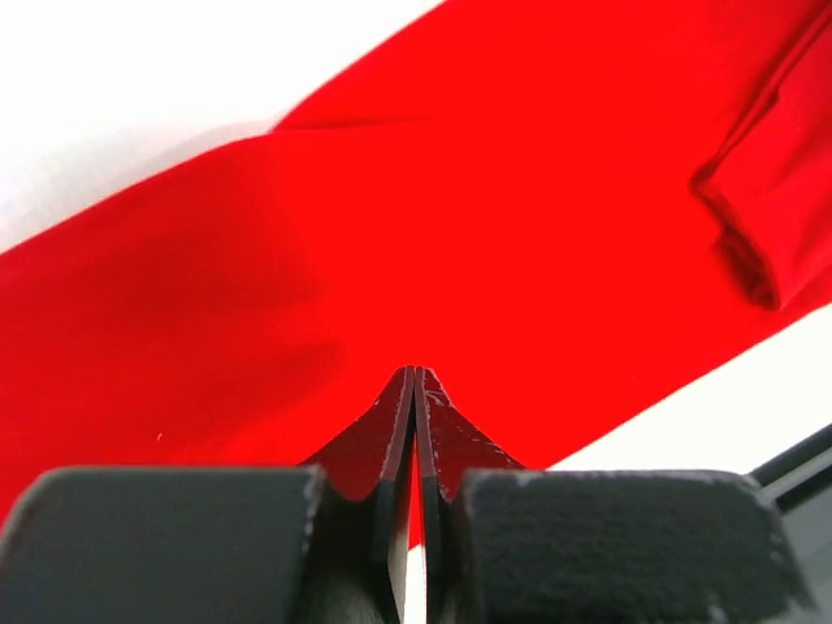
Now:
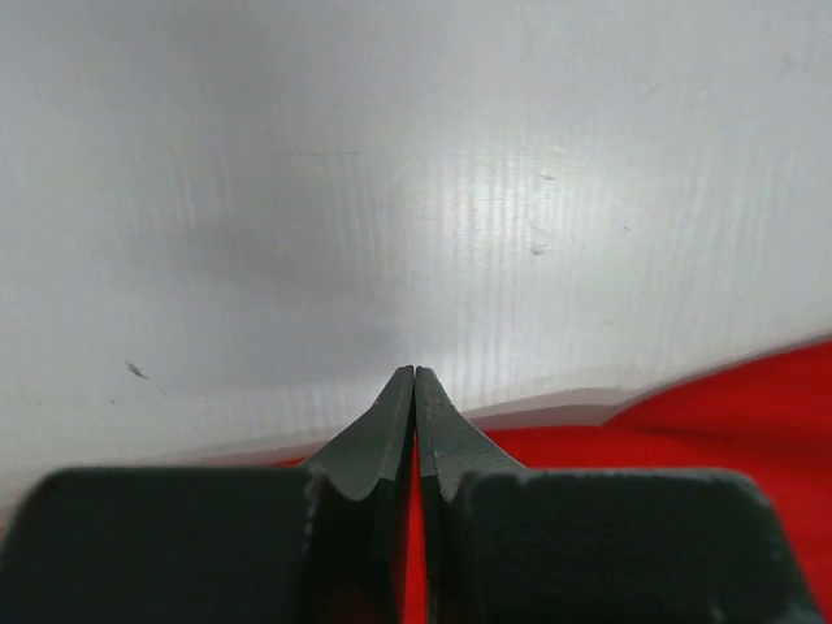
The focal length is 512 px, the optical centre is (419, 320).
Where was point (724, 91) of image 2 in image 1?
out of view
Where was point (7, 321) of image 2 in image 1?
out of view
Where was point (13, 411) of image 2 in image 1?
out of view
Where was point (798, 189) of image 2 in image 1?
out of view
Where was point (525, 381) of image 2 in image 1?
[149, 136]
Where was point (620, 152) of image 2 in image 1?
out of view
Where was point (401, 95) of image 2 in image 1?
out of view
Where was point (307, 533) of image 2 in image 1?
on the gripper
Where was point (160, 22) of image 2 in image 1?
out of view
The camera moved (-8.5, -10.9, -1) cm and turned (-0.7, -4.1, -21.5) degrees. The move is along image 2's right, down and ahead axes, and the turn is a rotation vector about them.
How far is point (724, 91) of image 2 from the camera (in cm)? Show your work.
In image 1: out of view, so can't triangulate
Depth ≈ 15.6 cm
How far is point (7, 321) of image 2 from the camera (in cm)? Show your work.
In image 1: out of view, so can't triangulate
Depth ≈ 15.3 cm
